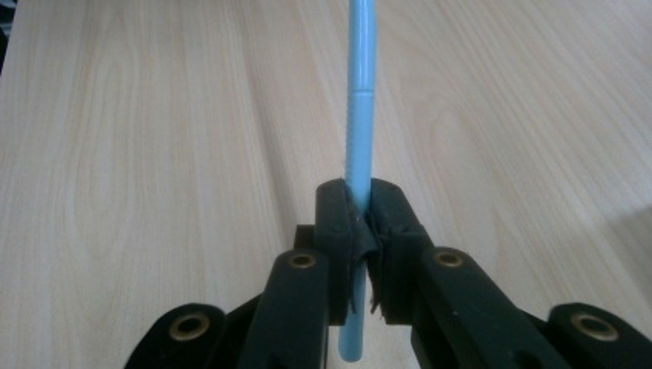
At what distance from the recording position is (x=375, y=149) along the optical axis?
0.19 m

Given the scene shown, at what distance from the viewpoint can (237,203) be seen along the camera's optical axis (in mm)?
175

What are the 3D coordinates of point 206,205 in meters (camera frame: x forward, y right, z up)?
(0.173, -0.062, -0.011)

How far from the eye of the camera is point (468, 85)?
0.708 ft

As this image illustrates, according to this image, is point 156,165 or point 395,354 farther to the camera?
point 156,165

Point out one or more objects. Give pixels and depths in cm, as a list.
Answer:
- blue handle (359, 116): 8.8 cm

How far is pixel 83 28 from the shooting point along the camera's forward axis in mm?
224

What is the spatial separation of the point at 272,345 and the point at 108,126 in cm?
19.3

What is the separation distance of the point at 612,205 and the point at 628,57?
12.4cm

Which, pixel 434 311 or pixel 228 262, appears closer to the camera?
pixel 434 311

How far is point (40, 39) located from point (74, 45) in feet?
0.07

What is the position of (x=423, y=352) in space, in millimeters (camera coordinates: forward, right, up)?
(68, 20, -35)

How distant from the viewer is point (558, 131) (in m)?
0.20

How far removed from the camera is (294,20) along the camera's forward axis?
0.773 feet

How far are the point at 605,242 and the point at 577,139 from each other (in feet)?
0.21

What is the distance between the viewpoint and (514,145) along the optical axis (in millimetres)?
197

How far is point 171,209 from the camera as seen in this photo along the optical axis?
17.1 cm

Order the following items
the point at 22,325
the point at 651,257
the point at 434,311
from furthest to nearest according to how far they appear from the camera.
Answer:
the point at 651,257 → the point at 22,325 → the point at 434,311
